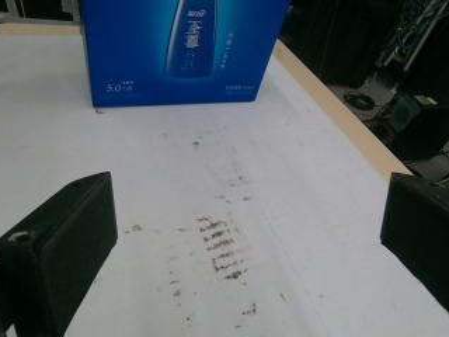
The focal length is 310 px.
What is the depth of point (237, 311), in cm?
26.1
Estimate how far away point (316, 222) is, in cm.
34.6
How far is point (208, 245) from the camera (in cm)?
30.0
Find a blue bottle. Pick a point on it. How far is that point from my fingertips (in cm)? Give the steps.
Where the fingertips would meet: at (243, 185), depth: about 11.2 cm
Blue bottle: at (190, 51), depth: about 39.0 cm
Ahead = object depth - fingertip depth = 39.0 - 11.2 = 27.8 cm
Right of the fingertips: about -4.7 cm
Down from the fingertips: about -15.6 cm
Straight-line distance = sqrt(ahead^2 + right^2 + down^2) = sqrt(27.8^2 + (-4.7)^2 + (-15.6)^2) = 32.2 cm
